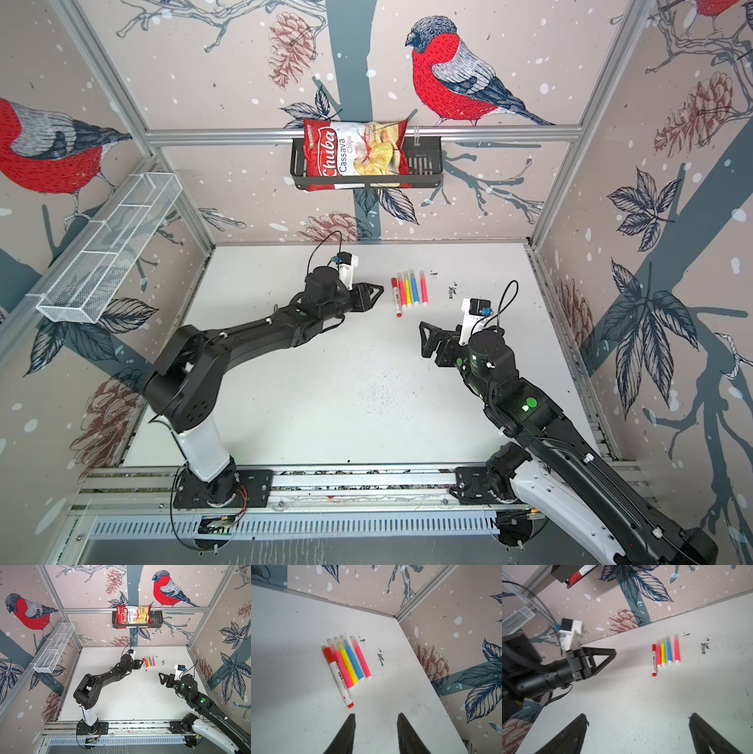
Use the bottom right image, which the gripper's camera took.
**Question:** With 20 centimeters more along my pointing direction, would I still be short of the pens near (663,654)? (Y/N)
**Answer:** Y

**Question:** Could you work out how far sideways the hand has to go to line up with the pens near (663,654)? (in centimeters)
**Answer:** 10 centimeters right.

